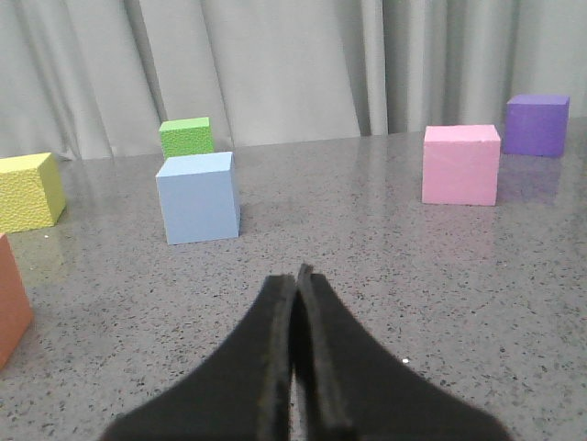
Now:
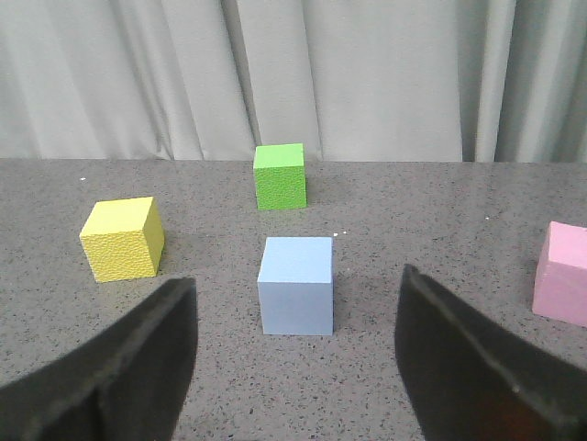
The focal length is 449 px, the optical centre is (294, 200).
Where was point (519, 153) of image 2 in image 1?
[408, 126]
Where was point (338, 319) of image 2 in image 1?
[245, 228]
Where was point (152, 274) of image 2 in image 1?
[50, 223]
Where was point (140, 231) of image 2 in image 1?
[35, 170]
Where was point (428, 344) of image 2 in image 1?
on the gripper
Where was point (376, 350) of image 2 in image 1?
[281, 239]
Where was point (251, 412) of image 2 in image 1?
[152, 291]
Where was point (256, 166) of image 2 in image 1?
[161, 131]
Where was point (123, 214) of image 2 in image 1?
[17, 163]
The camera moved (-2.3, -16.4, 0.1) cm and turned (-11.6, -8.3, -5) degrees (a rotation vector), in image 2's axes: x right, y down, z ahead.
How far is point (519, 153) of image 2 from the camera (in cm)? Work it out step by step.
Match in image 1: (408, 126)
Lens distortion: small
With the camera's turn undone = (408, 126) rotated by (11.6, 8.3, 5) degrees = (500, 36)
Shift in y = 36 - 153 = -117 px
Pixels from centre = 36 - 200 = -164 px
Depth = (focal length · move down - pixels from centre · move ahead) / shift = (449 · (-16.4) - (-164) · 0.1) / (-117) = (-7363.6 - (-16.4)) / (-117) = -7347.2 / (-117) = 62.8 cm
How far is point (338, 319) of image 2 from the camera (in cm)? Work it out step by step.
Match in image 1: (245, 228)
Lens distortion: small
With the camera's turn undone = (245, 228) rotated by (11.6, 8.3, 5) degrees = (312, 135)
Shift in y = 135 - 319 = -184 px
Pixels from centre = 135 - 200 = -65 px
Depth = (focal length · move down - pixels from centre · move ahead) / shift = (449 · (-16.4) - (-65) · 0.1) / (-184) = (-7363.6 - (-6.5)) / (-184) = -7357.1 / (-184) = 40.0 cm
